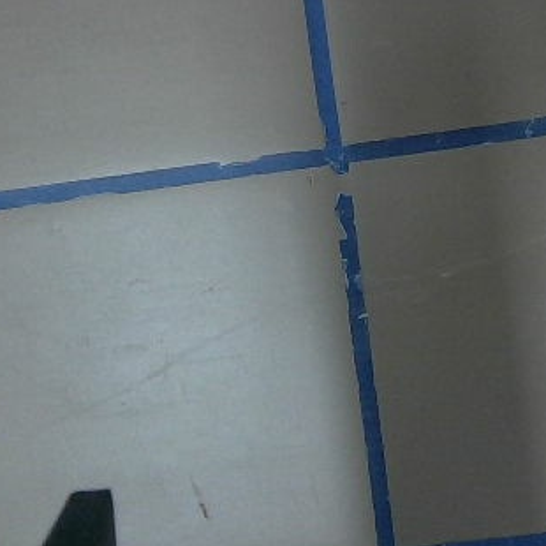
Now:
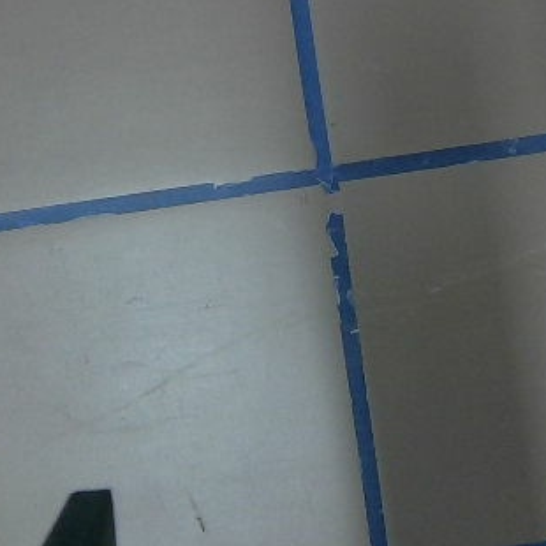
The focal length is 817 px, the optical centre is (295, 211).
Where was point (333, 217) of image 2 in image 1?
[342, 199]
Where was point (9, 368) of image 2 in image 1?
[8, 351]
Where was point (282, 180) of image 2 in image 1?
[290, 160]
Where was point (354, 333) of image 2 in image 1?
[362, 318]
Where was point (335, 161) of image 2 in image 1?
[345, 141]
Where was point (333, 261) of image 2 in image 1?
[342, 244]
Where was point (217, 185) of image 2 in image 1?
[223, 164]
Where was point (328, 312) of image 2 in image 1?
[336, 296]
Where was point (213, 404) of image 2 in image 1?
[217, 389]
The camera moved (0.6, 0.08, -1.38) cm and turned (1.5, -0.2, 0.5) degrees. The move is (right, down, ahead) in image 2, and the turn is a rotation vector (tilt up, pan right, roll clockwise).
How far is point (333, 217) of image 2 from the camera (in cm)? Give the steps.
Match in image 1: (342, 199)
Lens distortion: small
Without the rotation = (342, 199) rotated by (-1.5, 0.2, -0.5) degrees = (345, 220)
Parallax in x = 345 - 333 = 12 px
Pixels from centre = 345 - 295 = 50 px
Depth = (focal length * move right - pixels from centre * move ahead) / parallax = (817 * 0.6 - 50 * (-1.38)) / 12 = (490.2 - (-69)) / 12 = 559.2 / 12 = 46.6 cm
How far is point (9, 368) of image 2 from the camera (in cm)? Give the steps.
Match in image 1: (8, 351)
Lens distortion: small
Without the rotation = (8, 351) rotated by (-1.5, 0.2, -0.5) degrees = (11, 375)
Parallax in y = 375 - 368 = 7 px, too small to triangulate
Depth: about 46.9 cm
